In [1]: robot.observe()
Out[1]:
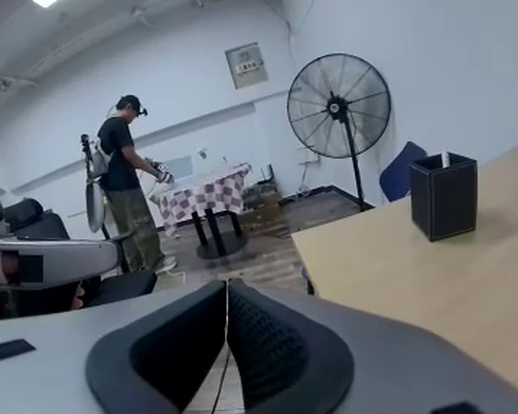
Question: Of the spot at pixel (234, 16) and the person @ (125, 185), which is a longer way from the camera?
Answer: The spot at pixel (234, 16)

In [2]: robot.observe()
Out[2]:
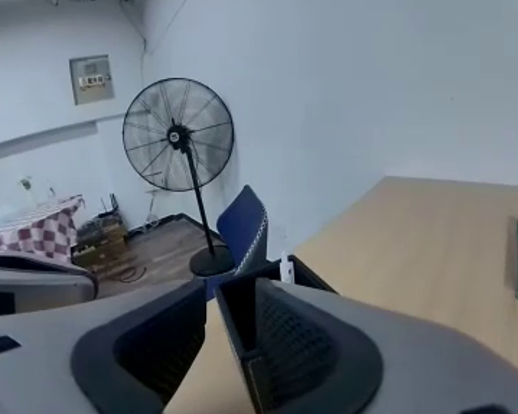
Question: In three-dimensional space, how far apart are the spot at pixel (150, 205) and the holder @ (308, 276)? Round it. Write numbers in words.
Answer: Two hundred sixty-three centimetres

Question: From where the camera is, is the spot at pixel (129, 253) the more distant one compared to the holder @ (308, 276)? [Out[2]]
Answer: Yep

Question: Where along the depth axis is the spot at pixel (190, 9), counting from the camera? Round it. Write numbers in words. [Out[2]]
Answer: One hundred thirteen centimetres

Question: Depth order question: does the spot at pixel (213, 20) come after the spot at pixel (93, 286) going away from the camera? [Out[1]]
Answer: Yep

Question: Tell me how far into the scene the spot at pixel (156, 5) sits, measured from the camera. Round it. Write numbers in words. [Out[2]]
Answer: One hundred forty-three centimetres

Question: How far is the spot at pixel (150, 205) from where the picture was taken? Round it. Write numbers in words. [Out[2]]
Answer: Two hundred forty-five centimetres

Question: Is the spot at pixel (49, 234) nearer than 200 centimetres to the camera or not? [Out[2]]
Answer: Yep

